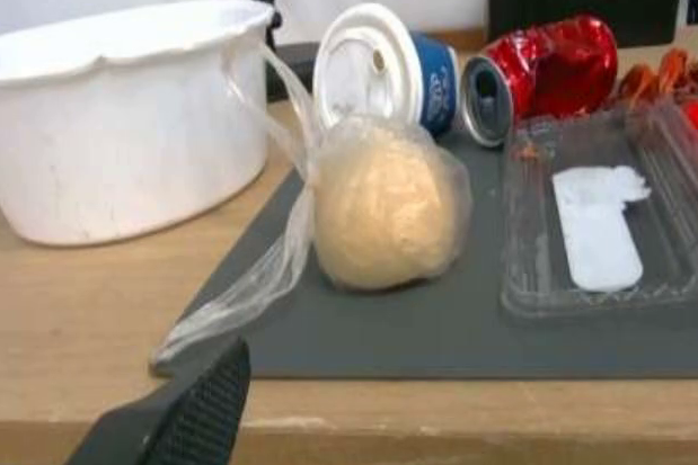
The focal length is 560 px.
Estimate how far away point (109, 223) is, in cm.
35.9
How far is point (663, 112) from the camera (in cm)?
36.4
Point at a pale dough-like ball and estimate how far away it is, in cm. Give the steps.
Location: (391, 202)
Edge pixels: (315, 209), (468, 209)
Apparent size = 468 - 315 = 153 px
Physical size ~ 8.2 cm
Depth = focal length * physical size / apparent size = 560 * 8.2 / 153 = 30.0 cm
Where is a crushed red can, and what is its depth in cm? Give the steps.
Location: (553, 70)
Edge pixels: (460, 104), (616, 49)
Apparent size = sqrt((616 - 460)**2 + (104 - 49)**2) = 165 px
Physical size ~ 14.0 cm
Depth = focal length * physical size / apparent size = 560 * 14.0 / 165 = 47.5 cm
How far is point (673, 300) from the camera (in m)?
0.242
